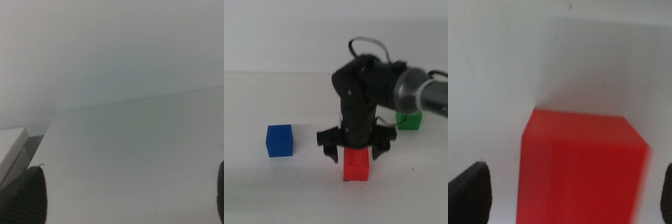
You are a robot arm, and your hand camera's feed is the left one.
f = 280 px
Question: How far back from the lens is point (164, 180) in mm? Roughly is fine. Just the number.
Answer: 388

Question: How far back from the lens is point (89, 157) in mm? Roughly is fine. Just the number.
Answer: 476

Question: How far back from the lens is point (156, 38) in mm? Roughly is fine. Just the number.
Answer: 579

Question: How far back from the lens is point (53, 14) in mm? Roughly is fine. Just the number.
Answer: 568

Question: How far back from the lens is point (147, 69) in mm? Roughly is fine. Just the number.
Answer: 610

